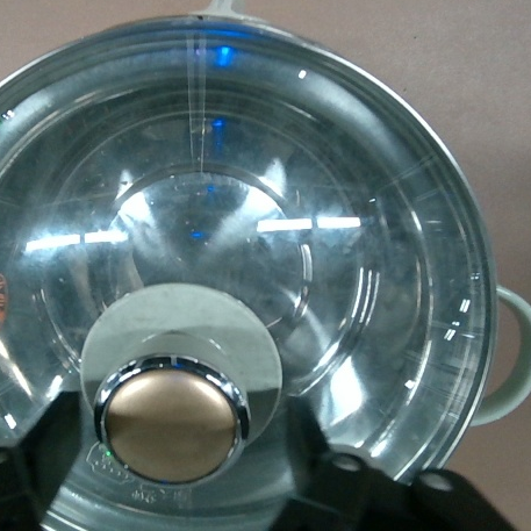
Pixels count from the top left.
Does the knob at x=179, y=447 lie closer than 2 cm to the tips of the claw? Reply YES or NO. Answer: NO
